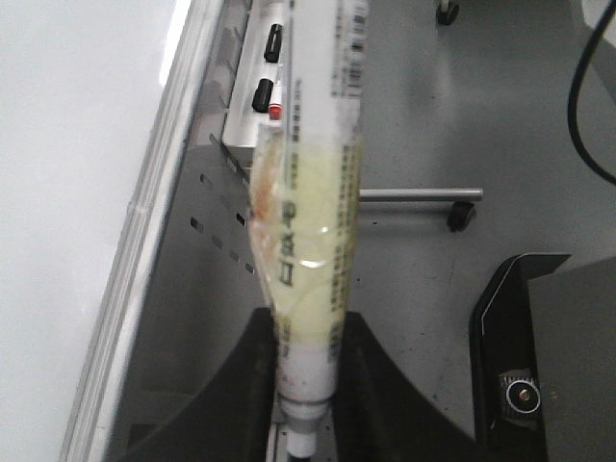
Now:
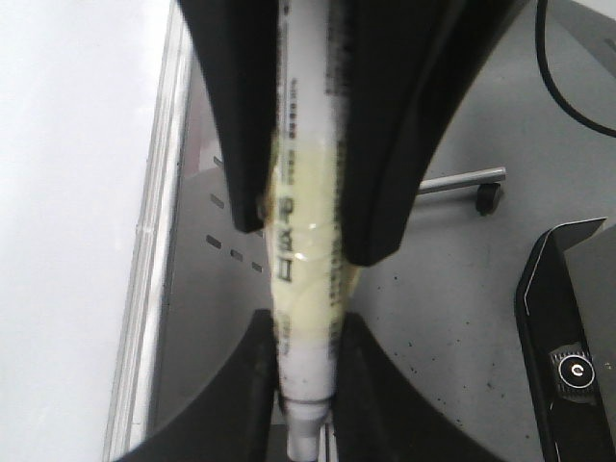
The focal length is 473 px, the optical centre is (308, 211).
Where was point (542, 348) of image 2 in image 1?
[491, 369]
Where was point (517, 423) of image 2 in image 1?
hidden
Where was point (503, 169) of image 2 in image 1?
[480, 191]
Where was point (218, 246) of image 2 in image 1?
[201, 231]
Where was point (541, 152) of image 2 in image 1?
[518, 178]
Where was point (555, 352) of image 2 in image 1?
[505, 375]
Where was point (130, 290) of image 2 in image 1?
[112, 274]
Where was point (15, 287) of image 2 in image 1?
out of view
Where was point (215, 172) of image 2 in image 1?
[209, 150]
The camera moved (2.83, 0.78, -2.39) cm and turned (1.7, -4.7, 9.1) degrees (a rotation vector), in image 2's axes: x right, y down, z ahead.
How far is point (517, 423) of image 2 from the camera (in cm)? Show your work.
Same point in image 1: hidden, so can't triangulate
Depth by eye: about 90.7 cm
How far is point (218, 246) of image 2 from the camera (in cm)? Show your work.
Same point in image 1: (201, 231)
Lens distortion: small
Corrected for the turn = (201, 231) rotated by (-1.7, 4.7, -9.1) degrees = (246, 258)
Shift in x = 246 - 218 = 28 px
Pixels from centre = 246 - 308 = -62 px
Depth = (focal length * move right - pixels from centre * move ahead) / shift = (473 * 2.83 - (-62) * (-2.39)) / 28 = (1338.59 - 148.18) / 28 = 1190.41 / 28 = 42.5 cm
